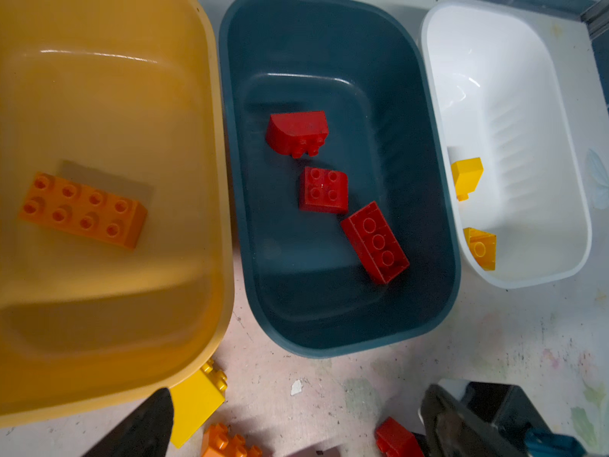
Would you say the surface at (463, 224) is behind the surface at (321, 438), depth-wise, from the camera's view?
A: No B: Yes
B

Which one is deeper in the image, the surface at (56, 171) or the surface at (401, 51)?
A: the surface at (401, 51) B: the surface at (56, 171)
A

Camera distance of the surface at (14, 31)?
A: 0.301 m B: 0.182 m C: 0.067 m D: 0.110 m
B

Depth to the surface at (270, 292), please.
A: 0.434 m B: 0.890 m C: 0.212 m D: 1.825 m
C

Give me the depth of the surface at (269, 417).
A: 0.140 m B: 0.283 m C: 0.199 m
C

